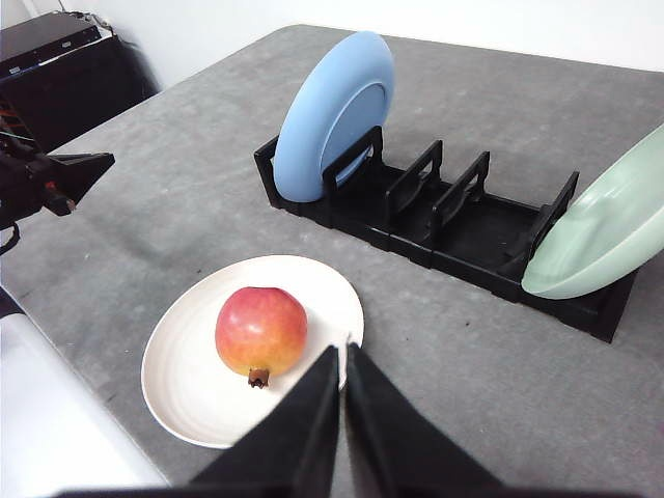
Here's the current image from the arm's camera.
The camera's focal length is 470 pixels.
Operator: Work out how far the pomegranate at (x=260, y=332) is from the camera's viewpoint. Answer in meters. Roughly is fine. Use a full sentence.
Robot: The pomegranate at (x=260, y=332) lies at roughly 0.38m from the camera.
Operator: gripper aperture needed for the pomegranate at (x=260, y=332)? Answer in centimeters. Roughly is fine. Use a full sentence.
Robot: In reality, the pomegranate at (x=260, y=332) is 8cm wide.
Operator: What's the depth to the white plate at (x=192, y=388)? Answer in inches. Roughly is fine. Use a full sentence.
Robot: The white plate at (x=192, y=388) lies at roughly 16in from the camera.
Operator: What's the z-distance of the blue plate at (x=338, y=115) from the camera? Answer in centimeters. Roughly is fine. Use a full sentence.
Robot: Relative to the camera, the blue plate at (x=338, y=115) sits at a depth of 46cm.
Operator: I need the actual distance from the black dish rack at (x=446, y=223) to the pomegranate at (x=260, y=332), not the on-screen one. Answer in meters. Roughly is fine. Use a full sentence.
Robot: The real-world distance between the black dish rack at (x=446, y=223) and the pomegranate at (x=260, y=332) is approximately 0.23m.
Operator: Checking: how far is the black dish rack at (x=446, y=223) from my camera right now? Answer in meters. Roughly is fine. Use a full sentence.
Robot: The camera is separated from the black dish rack at (x=446, y=223) by 0.49m.
